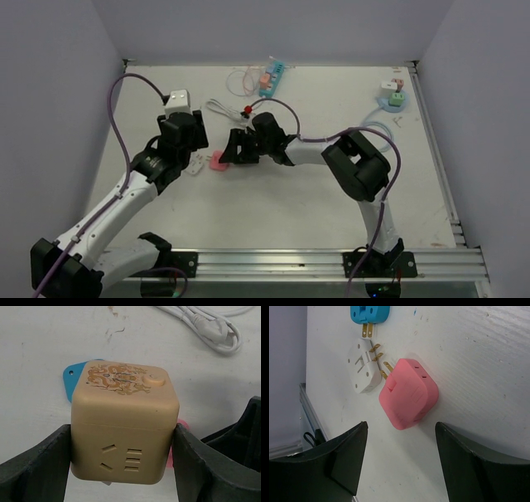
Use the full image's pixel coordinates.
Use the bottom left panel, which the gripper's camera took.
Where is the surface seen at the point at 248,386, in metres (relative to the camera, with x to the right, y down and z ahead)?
(0.174, -0.026, 0.353)

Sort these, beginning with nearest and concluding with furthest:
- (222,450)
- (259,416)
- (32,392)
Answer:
(259,416) < (222,450) < (32,392)

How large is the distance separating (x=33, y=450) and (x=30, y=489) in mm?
22

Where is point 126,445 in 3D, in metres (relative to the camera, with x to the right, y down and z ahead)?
(-0.002, 0.022, 0.131)

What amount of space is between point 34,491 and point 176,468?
3.05 inches

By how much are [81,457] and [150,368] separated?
0.071 metres

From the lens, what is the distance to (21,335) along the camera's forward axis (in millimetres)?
353

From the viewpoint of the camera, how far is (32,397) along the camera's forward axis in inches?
13.33

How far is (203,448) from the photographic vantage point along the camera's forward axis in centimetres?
10.3

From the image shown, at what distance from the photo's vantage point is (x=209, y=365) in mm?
356

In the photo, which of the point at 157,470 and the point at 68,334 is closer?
the point at 157,470

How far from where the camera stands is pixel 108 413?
12.4 centimetres

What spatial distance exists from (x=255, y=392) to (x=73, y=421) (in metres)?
0.308

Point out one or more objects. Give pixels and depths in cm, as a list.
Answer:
- tan socket (123, 423): 12.6 cm

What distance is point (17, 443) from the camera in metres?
0.328

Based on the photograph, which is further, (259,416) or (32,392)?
(32,392)

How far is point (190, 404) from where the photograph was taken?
345 mm

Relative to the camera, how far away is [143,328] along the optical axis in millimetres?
362
